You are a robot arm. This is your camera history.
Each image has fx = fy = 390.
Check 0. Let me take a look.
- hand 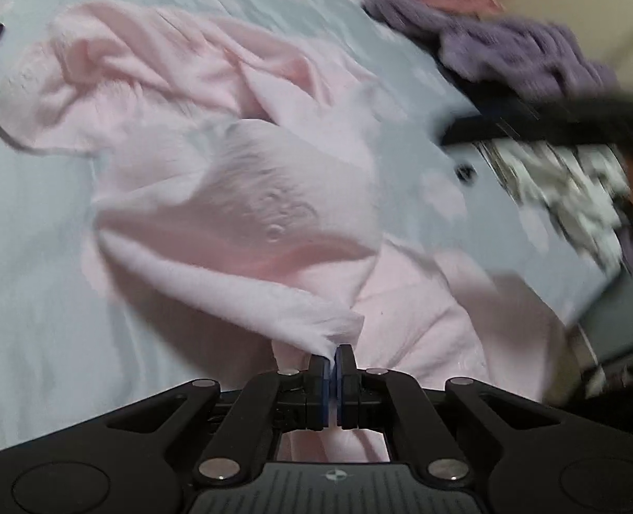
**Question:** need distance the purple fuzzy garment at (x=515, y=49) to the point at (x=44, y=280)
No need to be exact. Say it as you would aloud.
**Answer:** Seven hundred thirty-nine millimetres.

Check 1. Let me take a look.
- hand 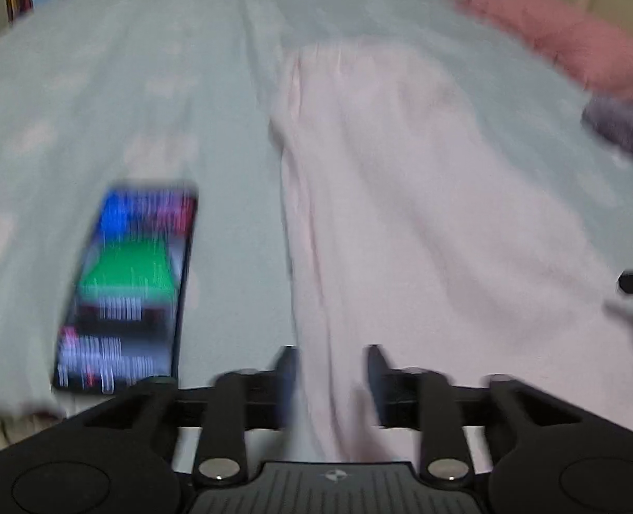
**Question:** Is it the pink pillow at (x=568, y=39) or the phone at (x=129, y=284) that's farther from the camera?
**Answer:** The pink pillow.

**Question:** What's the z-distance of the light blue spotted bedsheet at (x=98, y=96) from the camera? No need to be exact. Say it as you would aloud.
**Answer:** Three hundred ninety-seven millimetres.

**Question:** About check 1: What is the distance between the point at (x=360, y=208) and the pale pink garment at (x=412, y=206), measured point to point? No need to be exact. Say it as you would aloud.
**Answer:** Forty-seven millimetres.

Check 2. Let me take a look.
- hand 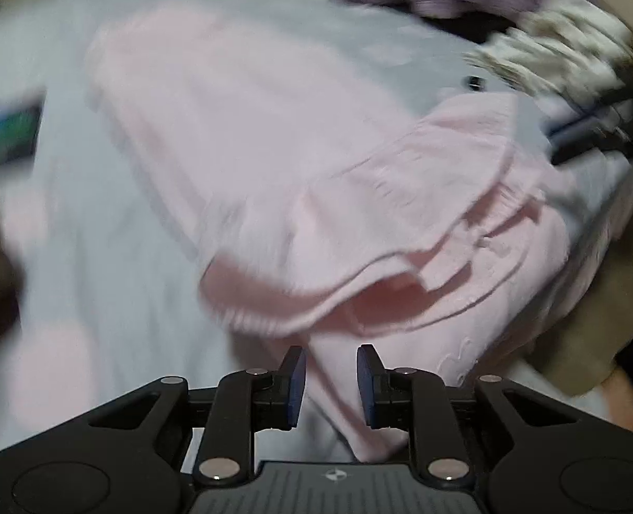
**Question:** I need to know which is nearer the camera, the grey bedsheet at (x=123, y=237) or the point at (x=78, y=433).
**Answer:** The point at (x=78, y=433).

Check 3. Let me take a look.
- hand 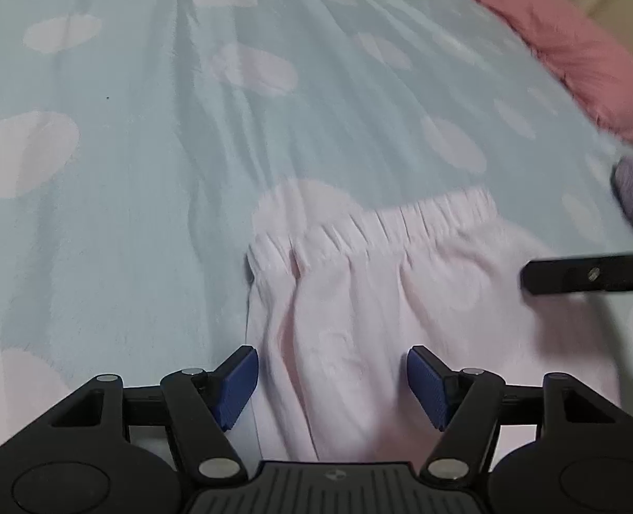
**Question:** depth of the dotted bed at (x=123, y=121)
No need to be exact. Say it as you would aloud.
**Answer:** Two hundred one millimetres.

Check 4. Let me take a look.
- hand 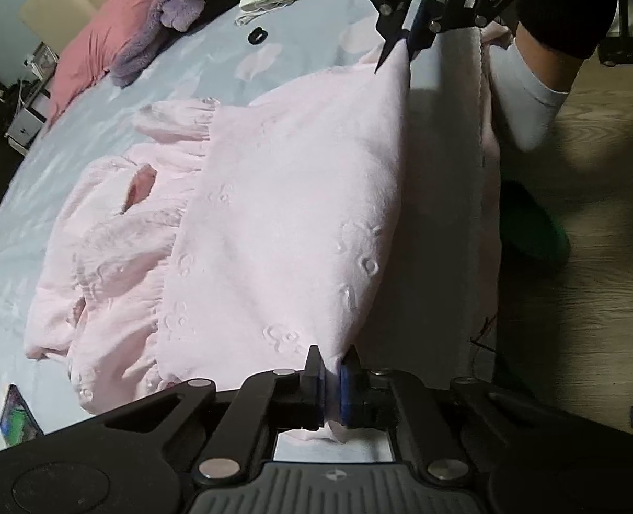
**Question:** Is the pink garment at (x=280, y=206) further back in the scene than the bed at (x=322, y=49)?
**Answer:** Nope.

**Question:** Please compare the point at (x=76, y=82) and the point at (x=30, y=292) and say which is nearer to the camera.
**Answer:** The point at (x=30, y=292).

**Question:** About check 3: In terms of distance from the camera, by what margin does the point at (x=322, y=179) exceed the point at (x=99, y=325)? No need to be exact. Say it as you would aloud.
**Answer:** Ninety millimetres.

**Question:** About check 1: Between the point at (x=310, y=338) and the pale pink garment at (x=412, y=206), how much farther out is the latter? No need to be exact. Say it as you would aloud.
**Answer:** Ninety-six millimetres.

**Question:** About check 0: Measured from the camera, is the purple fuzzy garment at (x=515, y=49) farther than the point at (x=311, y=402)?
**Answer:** Yep.

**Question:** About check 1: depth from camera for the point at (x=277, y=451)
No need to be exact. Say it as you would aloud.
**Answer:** One hundred eighty millimetres.

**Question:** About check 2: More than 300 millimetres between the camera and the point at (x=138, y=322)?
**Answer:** Nope.

